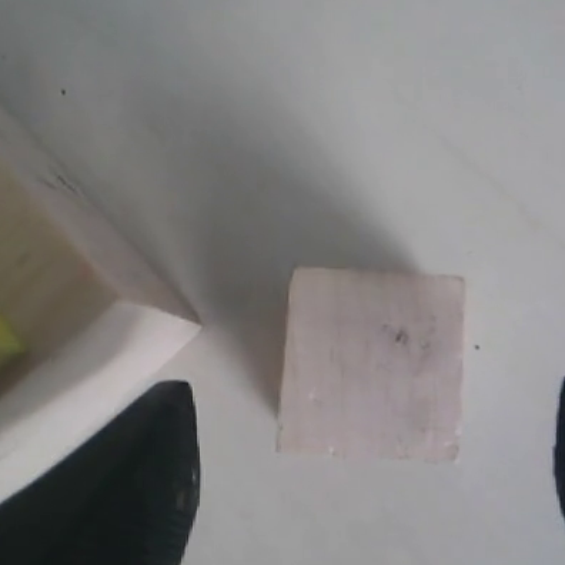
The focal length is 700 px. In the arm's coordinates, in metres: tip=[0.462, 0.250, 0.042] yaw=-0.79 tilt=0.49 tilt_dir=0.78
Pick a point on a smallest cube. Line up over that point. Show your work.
Smallest cube: at (373, 364)
Where the gripper would land: (373, 411)
Offset right in the picture ~ -0.001 m
Offset up in the picture ~ 0.009 m
Picture right, in the arm's axes = (cos(yaw), sin(yaw)) = (cos(-0.79), sin(-0.79)) = (0.704, -0.710)
Picture up, in the arm's axes = (-sin(yaw), cos(yaw)) = (0.710, 0.704)
Move = offset right * picture right + offset up * picture up = -0.001 * (0.704, -0.710) + 0.009 * (0.710, 0.704) = (0.006, 0.007) m
New position = tip + move = (0.462, 0.250) + (0.006, 0.007) = (0.468, 0.257) m
Length of the move = sqrt(0.006**2 + 0.007**2) = 0.009 m
Lined up before moving (within 0.02 m)? 0.009 < 0.02, so yes
